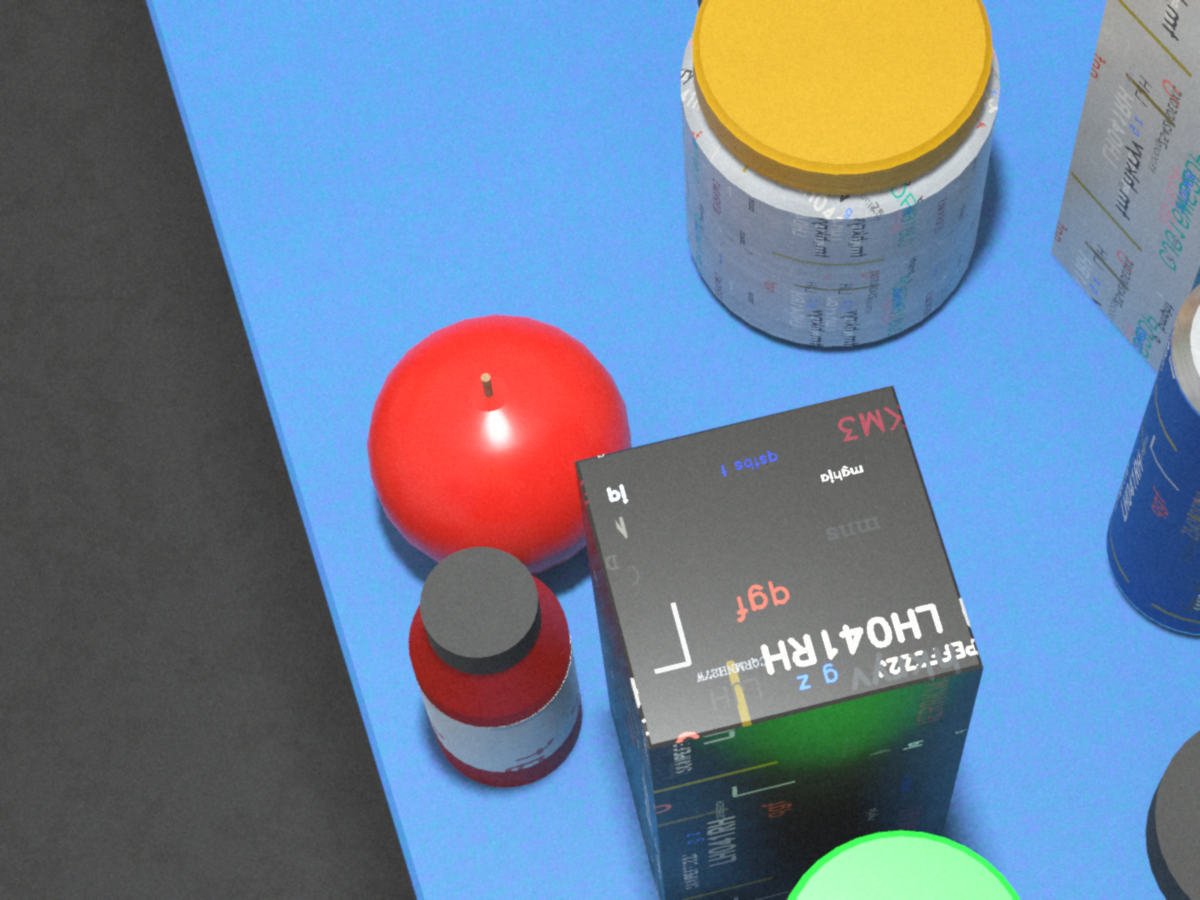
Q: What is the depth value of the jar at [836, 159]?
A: About 0.697 metres
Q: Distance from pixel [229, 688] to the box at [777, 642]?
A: About 1.123 metres
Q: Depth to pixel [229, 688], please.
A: About 1.652 metres
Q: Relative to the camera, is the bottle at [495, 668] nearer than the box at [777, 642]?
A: No
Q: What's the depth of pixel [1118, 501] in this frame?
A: About 0.730 metres
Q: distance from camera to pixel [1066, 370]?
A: About 0.782 metres
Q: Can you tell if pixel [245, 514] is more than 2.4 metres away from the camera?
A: No
